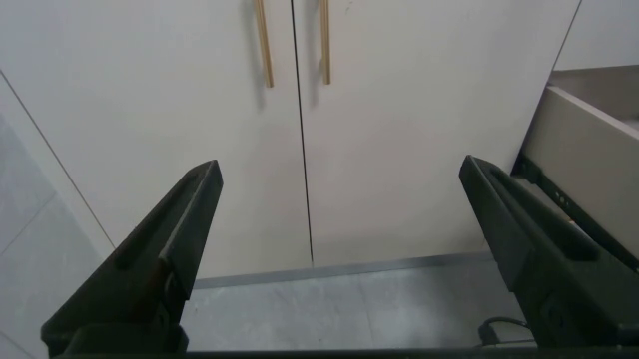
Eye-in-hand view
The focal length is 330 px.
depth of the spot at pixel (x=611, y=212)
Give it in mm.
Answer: 465 mm.
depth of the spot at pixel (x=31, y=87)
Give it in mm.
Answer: 442 mm.
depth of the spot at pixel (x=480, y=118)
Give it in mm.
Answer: 568 mm.
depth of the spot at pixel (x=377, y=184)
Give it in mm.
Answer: 643 mm.
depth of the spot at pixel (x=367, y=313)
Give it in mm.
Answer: 815 mm.
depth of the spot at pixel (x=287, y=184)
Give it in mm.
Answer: 615 mm.
